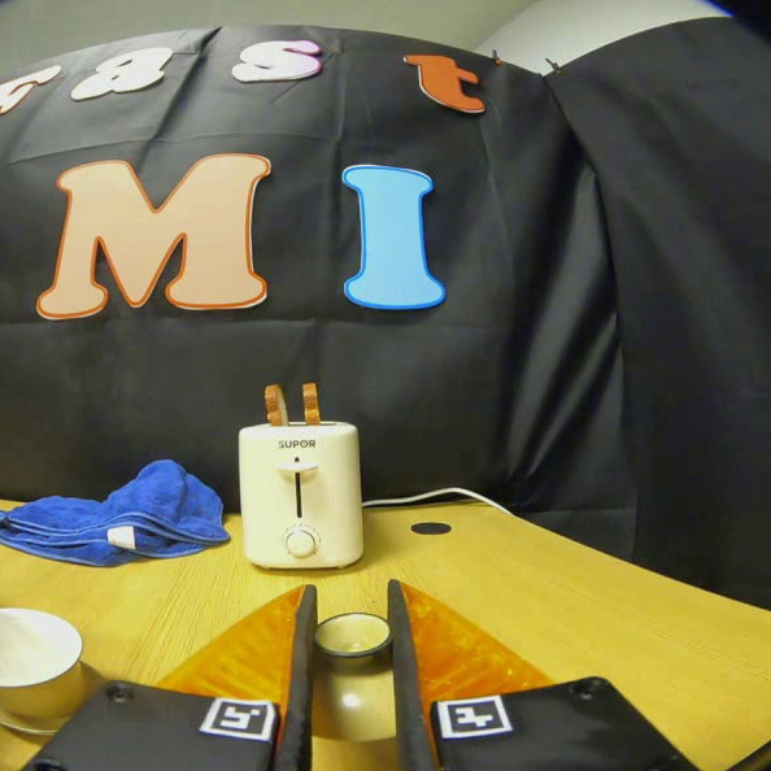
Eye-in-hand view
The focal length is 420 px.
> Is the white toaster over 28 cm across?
no
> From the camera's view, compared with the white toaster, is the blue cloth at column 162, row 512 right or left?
left
